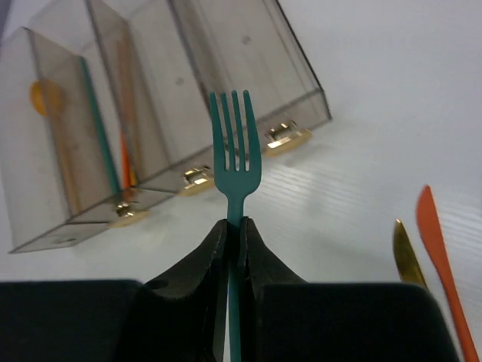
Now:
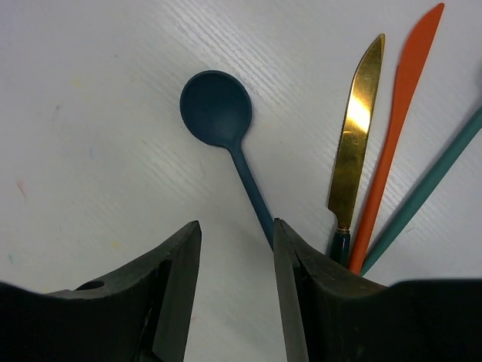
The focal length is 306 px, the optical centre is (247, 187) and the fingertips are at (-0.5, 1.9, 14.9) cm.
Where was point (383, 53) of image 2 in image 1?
[406, 231]
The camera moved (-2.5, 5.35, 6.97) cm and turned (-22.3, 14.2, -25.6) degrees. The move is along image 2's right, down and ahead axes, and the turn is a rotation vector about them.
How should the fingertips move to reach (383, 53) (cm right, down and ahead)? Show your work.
In image 1: (406, 231)
Lens distortion: small
Without the rotation = (406, 231) rotated by (22.3, -14.2, 25.6) degrees = (314, 158)
Parallax in y = 158 - 53 = 105 px
Pixels from centre = 158 - 187 = -29 px
Depth = (focal length · move down - pixels from centre · move ahead) / parallax = (306 · 5.35 - (-29) · 6.97) / 105 = (1637.1 - (-202.13)) / 105 = 1839.23 / 105 = 17.5 cm
Right of the camera = (x - centre x) · depth / focal length = (383 - 247) · 17.5 / 306 = 7.8 cm
Down from the camera = (y - centre y) · depth / focal length = (53 - 187) · 17.5 / 306 = -7.7 cm
From the fingertips = (right, down, depth) - fingertips = (7.8, -7.7, 17.5) - (-0.5, 1.9, 14.9) = (8.3, -9.6, 2.6) cm
Would closing now pinch that exact spot? no
